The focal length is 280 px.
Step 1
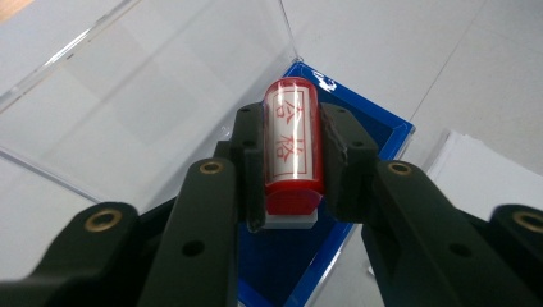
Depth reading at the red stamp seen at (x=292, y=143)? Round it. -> 0.10 meters
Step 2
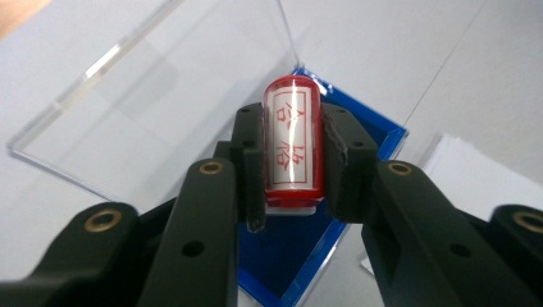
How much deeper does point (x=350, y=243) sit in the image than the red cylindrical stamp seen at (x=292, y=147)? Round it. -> 0.07 meters
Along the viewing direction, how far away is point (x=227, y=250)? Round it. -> 0.05 meters
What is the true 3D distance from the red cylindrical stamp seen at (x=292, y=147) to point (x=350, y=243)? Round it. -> 0.10 meters
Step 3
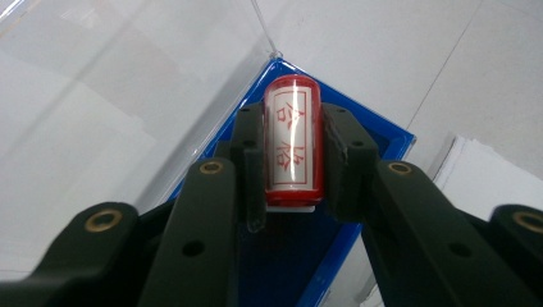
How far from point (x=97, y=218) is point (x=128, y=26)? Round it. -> 0.15 meters
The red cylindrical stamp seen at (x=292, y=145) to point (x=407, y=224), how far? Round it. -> 0.05 meters
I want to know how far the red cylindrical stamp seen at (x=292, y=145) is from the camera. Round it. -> 0.10 meters
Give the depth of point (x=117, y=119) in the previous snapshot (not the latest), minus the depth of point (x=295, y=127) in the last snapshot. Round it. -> 0.10 meters
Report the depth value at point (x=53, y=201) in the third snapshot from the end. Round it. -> 0.17 meters
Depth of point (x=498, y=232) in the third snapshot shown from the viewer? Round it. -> 0.06 meters
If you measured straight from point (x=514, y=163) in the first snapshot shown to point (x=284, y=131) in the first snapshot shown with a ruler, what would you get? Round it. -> 0.16 meters
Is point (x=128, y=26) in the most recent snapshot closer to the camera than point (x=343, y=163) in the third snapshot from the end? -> No
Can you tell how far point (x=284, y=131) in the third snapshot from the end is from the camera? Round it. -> 0.10 meters
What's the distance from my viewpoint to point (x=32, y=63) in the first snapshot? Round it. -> 0.20 meters
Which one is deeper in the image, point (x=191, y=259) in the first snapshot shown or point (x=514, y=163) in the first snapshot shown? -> Point (x=514, y=163) in the first snapshot shown
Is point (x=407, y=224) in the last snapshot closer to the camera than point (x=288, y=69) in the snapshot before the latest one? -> Yes
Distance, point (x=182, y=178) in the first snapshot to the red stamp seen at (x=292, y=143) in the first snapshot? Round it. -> 0.10 meters
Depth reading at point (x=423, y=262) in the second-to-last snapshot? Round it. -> 0.05 meters
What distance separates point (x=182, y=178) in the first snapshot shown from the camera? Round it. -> 0.17 meters
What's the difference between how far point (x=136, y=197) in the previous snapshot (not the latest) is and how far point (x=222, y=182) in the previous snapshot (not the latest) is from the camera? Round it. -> 0.11 meters
